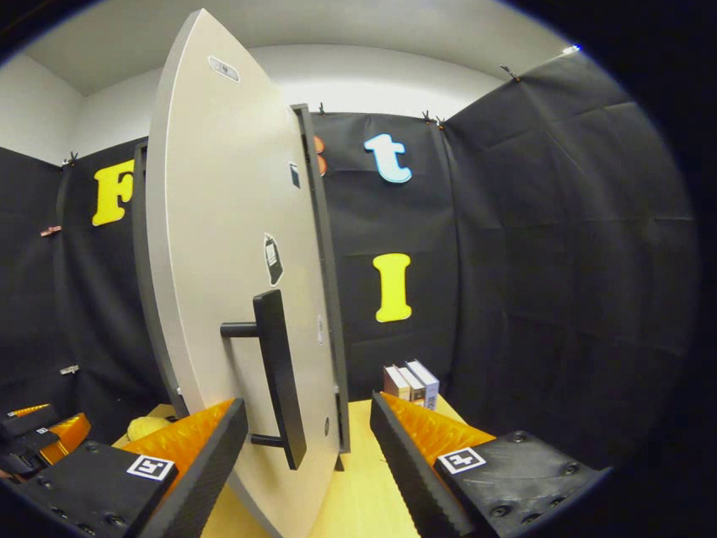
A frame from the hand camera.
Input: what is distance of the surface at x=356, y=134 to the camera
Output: 1.157 meters
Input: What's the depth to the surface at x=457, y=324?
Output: 1.291 meters
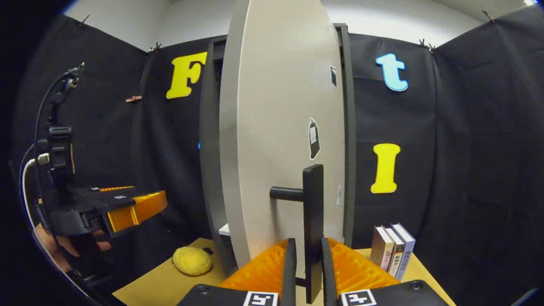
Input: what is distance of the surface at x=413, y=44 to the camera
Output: 0.936 meters
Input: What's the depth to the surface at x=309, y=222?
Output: 0.127 meters
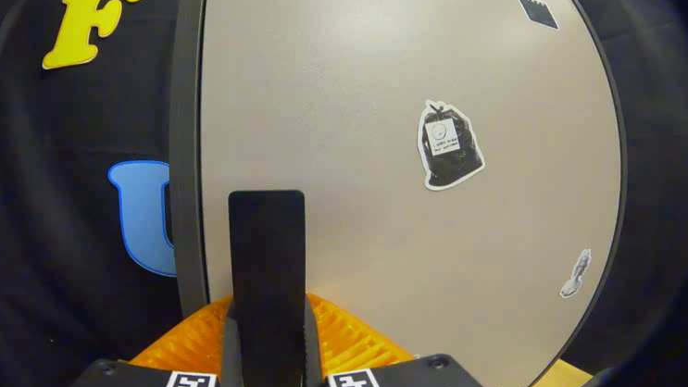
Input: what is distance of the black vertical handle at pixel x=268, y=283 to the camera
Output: 0.109 meters
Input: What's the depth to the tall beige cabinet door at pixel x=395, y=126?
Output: 0.147 meters
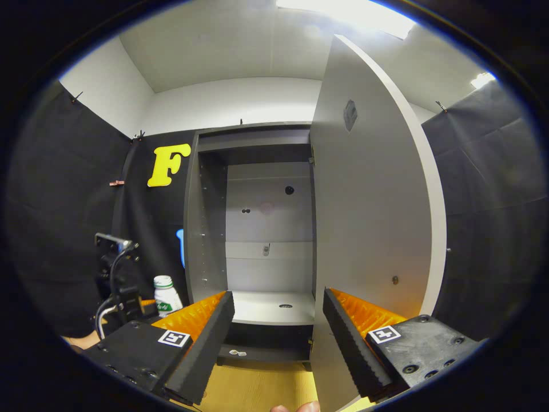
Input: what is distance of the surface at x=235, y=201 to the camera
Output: 0.793 meters
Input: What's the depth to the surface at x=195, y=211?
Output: 0.476 meters
